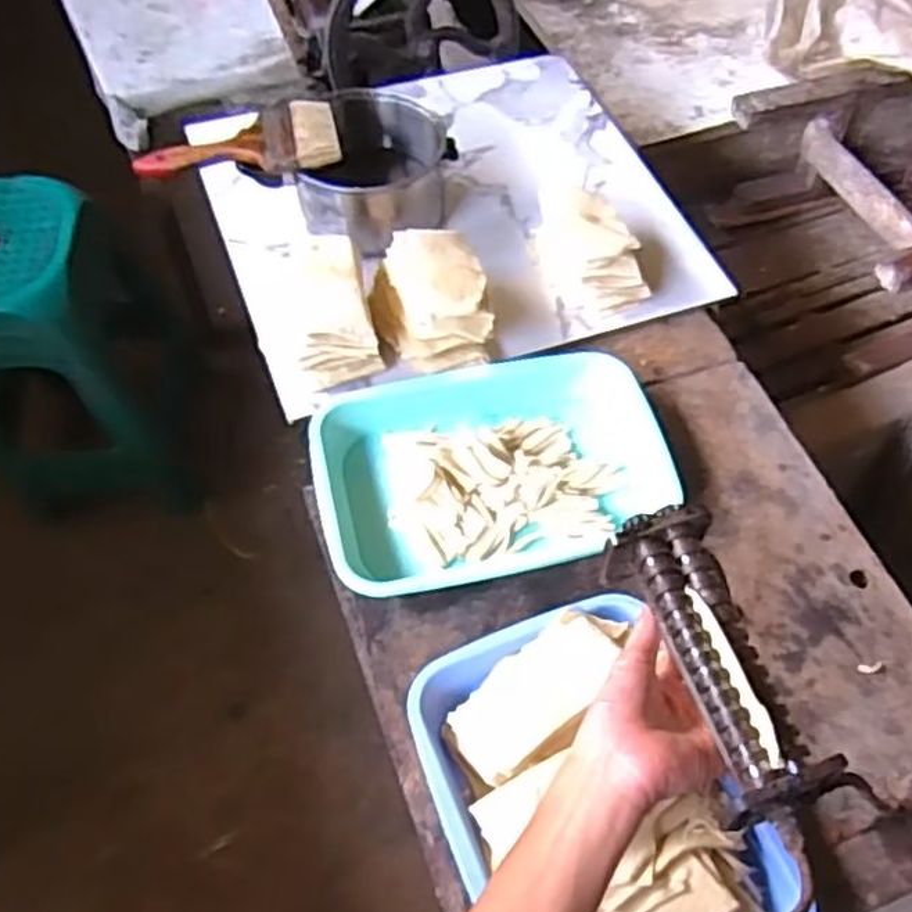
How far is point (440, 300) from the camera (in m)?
0.85
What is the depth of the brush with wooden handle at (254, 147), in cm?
93.3
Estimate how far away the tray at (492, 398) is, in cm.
84.8
